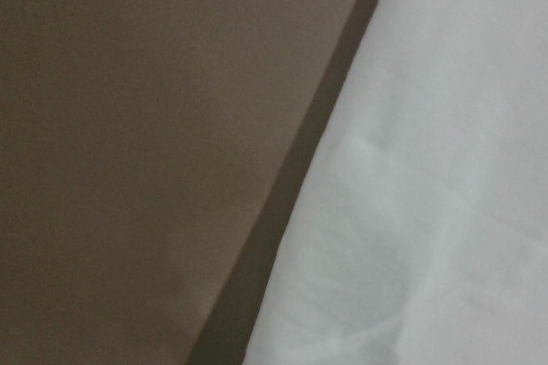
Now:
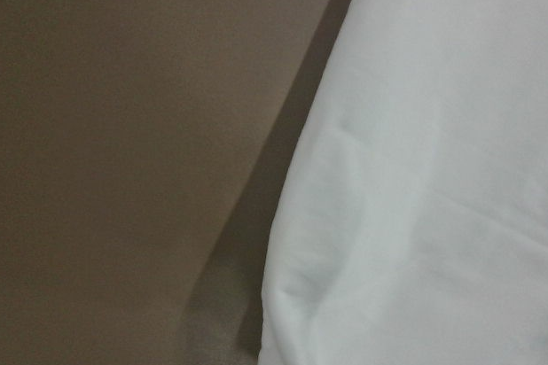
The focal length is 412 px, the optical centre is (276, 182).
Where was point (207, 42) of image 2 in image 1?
[220, 39]
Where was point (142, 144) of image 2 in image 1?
[145, 153]
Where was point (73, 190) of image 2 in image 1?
[66, 204]
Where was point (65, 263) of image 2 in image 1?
[55, 287]
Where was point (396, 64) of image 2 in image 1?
[434, 65]
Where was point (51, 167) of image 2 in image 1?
[42, 179]
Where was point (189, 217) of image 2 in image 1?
[197, 236]
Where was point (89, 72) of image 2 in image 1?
[86, 71]
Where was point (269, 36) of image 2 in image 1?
[290, 32]
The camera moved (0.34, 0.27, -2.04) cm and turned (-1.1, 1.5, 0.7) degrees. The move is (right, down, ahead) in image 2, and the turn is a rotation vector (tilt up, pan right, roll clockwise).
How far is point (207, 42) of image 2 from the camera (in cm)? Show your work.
In image 1: (220, 39)
Lens distortion: small
Corrected for the turn = (220, 39) rotated by (1.1, -1.5, -0.7) degrees = (207, 30)
Shift in y = 30 − 42 = -12 px
Pixels from centre = 30 − 182 = -152 px
Depth = (focal length × move down − pixels from centre × move ahead) / shift = (412 × 0.27 − (-152) × (-2.04)) / (-12) = (111.24 − 310.08) / (-12) = -198.84 / (-12) = 16.6 cm
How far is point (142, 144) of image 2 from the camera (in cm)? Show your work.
In image 1: (145, 153)
Lens distortion: small
Corrected for the turn = (145, 153) rotated by (1.1, -1.5, -0.7) degrees = (132, 146)
Shift in x = 132 − 142 = -10 px
Pixels from centre = 132 − 276 = -144 px
Depth = (focal length × move right − pixels from centre × move ahead) / shift = (412 × 0.34 − (-144) × (-2.04)) / (-10) = (140.08 − 293.76) / (-10) = -153.68 / (-10) = 15.4 cm
